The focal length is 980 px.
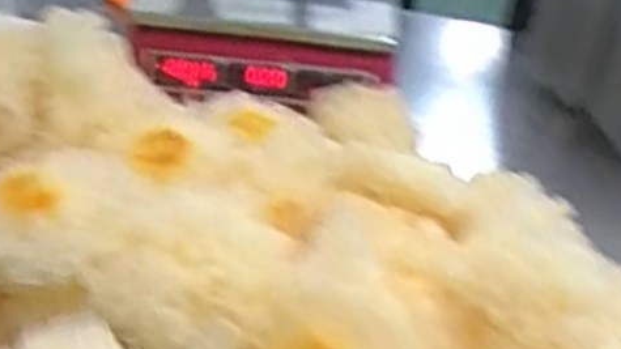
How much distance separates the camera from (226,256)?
0.656 meters

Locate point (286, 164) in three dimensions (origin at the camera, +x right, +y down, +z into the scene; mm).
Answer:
(-19, -9, 800)

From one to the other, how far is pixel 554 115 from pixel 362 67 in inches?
10.93

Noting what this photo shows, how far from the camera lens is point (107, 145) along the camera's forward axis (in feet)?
2.449

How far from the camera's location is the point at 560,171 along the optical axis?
3.792ft

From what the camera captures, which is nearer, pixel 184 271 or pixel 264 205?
pixel 184 271

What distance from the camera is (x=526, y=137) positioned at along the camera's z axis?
1212mm

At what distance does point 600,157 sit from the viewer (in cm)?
112.8

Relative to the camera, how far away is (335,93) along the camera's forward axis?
1041mm

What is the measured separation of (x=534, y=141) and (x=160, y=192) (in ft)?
2.110

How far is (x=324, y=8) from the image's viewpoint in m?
1.086

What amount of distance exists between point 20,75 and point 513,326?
1.292 feet

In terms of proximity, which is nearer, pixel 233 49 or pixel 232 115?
pixel 232 115

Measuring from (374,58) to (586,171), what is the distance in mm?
287

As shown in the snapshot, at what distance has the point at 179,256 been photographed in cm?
64.3

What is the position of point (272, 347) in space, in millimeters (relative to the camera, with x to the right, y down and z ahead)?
(-24, 110, 629)

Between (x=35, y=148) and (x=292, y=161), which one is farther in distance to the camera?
(x=292, y=161)

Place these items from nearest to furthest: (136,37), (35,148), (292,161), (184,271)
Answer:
(184,271)
(35,148)
(292,161)
(136,37)

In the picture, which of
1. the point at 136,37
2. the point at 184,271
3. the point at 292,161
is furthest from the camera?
the point at 136,37

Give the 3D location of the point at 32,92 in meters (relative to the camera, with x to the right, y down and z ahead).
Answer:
(-0.203, -0.060, 0.710)

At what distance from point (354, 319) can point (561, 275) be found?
158mm

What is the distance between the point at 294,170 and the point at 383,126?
0.689 ft

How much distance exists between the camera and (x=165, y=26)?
1.055 meters
